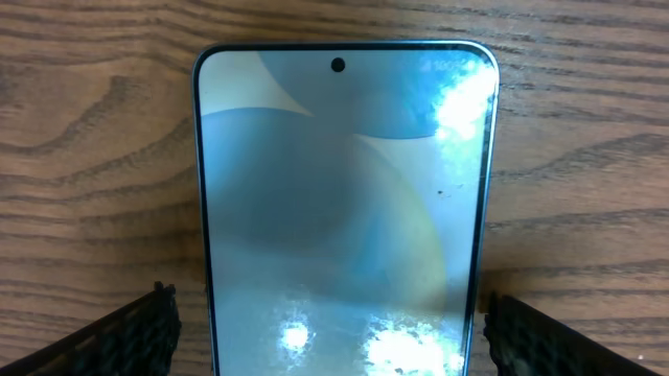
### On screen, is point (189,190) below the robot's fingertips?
no

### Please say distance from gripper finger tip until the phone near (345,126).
50 mm

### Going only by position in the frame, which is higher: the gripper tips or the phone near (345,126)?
the phone near (345,126)

